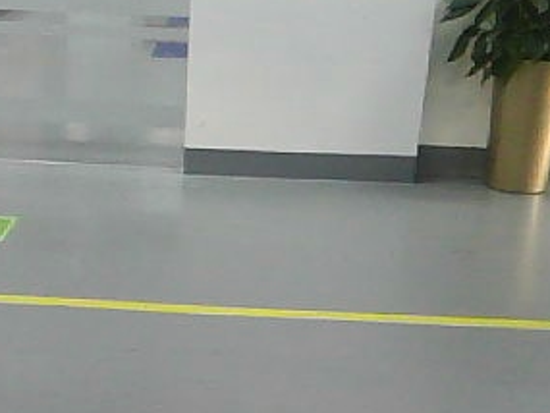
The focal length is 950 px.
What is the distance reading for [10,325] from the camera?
2337 millimetres

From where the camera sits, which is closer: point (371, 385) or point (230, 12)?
point (371, 385)

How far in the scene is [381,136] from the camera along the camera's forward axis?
12.954 feet

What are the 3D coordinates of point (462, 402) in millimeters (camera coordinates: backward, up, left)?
(-2138, -434, -409)

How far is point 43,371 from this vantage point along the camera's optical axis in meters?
2.11

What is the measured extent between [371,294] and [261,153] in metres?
1.33

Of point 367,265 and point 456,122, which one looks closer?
point 367,265

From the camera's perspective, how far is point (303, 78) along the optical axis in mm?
3868

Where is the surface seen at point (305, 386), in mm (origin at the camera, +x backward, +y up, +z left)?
(-2148, -409, -70)

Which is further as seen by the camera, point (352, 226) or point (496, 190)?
point (496, 190)

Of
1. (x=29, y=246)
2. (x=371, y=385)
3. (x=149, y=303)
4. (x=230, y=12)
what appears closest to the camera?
(x=371, y=385)

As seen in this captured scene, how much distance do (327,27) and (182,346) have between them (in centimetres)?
189.4

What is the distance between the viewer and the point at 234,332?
2400 millimetres

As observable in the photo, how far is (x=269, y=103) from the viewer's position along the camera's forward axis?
3879 millimetres

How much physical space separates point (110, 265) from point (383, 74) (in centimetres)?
158.6

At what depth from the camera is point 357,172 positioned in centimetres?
397.4

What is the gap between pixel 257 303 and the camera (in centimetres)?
259.0

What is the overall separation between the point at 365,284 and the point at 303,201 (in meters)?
0.82

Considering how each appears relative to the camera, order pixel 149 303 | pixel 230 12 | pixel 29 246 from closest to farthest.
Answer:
pixel 149 303, pixel 29 246, pixel 230 12

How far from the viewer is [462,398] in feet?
7.08

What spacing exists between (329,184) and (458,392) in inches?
68.71

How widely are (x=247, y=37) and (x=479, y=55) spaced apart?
883 millimetres

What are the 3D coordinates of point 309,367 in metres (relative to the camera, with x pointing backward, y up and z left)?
(-2.244, -0.382, -0.082)
